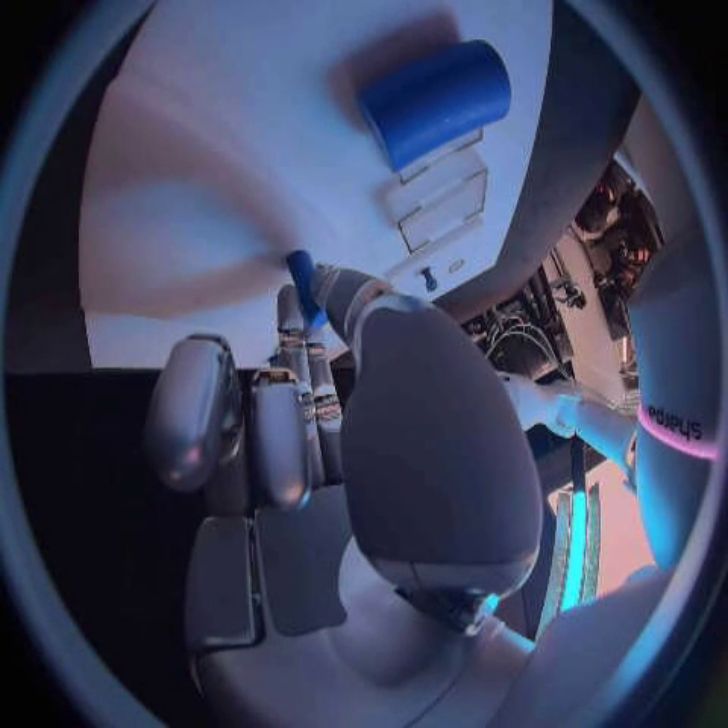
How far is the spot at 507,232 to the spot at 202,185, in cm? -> Roughly 31.8 cm in a straight line.
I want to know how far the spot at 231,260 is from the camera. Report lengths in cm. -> Depth: 10.6 cm.
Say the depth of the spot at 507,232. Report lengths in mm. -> Close to 214 mm.
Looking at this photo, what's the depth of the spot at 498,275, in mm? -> Depth: 350 mm.
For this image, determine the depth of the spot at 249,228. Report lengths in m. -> Close to 0.095 m.
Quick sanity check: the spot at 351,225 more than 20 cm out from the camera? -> no
